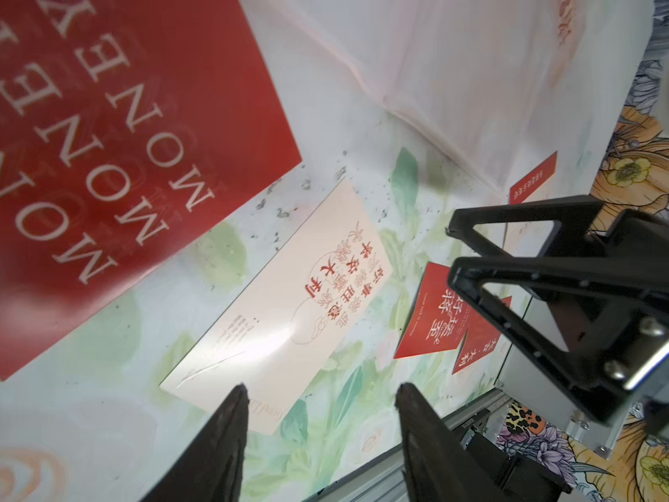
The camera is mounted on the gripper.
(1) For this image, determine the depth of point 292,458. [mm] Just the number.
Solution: 216
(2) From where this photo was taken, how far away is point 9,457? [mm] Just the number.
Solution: 105
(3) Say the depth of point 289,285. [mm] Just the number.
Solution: 166
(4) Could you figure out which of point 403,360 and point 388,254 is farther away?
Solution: point 403,360
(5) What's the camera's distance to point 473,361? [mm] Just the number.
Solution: 427
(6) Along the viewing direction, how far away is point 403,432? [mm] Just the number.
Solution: 94
